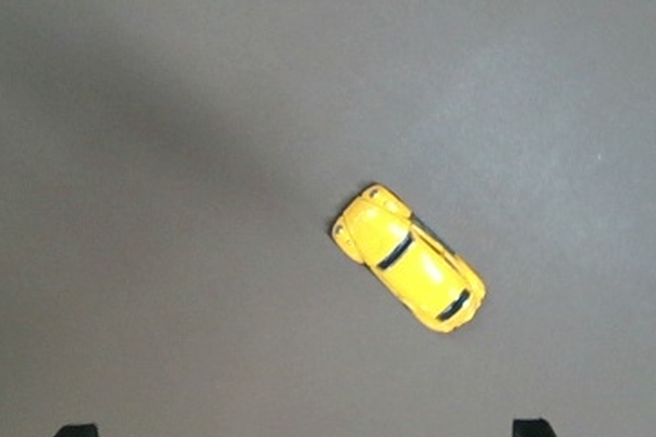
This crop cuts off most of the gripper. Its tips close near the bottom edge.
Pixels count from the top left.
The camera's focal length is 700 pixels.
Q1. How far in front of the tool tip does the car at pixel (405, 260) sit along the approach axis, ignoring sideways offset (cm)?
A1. 25.2 centimetres

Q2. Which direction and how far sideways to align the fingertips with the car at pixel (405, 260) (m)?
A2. Right 0.043 metres

